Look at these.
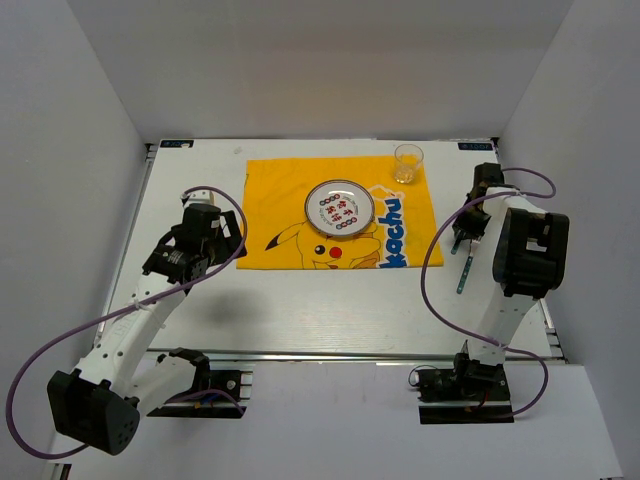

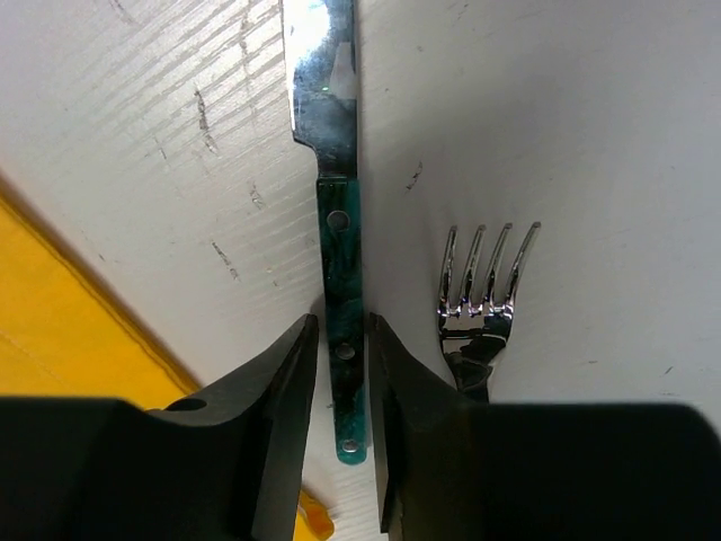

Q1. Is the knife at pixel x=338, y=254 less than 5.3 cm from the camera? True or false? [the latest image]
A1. false

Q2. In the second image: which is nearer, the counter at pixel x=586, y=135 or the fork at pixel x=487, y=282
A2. counter

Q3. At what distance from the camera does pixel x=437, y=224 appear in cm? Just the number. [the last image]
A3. 13.0

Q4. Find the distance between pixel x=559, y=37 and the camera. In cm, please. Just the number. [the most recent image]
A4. 10.5

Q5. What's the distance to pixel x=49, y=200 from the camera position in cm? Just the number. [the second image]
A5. 13.4

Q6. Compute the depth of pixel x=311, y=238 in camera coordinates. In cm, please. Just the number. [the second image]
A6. 13.5

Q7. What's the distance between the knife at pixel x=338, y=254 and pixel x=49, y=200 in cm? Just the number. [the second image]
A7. 9.1

